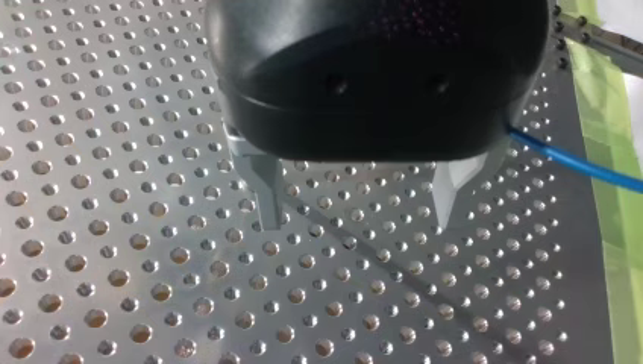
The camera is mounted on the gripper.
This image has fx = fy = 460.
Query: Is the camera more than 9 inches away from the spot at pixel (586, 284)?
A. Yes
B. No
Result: A
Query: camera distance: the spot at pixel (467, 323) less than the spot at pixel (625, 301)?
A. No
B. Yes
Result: B
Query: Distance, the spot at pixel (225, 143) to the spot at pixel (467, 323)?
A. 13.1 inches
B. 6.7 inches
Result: B
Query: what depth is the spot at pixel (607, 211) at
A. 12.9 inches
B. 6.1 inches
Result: A
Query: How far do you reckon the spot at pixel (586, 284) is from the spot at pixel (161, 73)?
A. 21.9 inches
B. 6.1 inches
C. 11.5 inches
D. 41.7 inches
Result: C
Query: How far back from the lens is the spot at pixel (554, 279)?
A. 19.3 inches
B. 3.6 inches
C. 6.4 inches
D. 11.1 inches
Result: D
